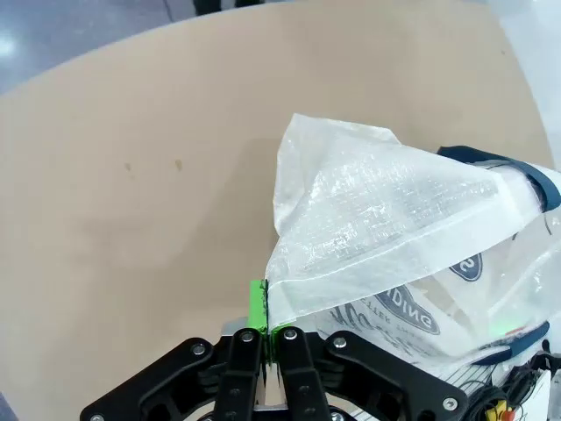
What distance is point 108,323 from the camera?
12.49 inches

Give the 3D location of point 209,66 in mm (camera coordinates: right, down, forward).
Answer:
(-90, -189, 367)

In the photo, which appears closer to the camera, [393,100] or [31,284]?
[31,284]

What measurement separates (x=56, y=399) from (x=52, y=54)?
147.7 cm

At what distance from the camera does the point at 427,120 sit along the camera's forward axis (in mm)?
461

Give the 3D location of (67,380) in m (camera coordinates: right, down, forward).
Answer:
(-0.265, 0.206, 0.294)

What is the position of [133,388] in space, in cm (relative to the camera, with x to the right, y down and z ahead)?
(-4.3, 5.1, 7.7)

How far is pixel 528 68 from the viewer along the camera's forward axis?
57.2cm

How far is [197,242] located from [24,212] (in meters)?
0.224

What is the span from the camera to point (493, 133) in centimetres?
51.5

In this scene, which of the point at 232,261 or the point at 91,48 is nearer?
the point at 232,261

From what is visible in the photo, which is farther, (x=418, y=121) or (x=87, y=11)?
(x=87, y=11)

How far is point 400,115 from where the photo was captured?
1.460 ft

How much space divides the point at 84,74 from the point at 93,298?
0.275 m

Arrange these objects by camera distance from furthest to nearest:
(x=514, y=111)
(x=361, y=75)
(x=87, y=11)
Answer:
(x=87, y=11)
(x=514, y=111)
(x=361, y=75)

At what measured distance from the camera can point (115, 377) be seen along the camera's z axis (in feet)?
1.030

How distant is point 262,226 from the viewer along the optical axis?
14.79 inches

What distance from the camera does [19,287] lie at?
11.22 inches

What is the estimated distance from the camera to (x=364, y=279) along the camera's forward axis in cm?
15.8

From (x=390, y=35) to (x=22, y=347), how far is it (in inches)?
28.06

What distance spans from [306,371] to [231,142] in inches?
12.69

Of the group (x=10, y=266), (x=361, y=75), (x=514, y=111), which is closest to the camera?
(x=10, y=266)

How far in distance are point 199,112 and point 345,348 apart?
0.335 m
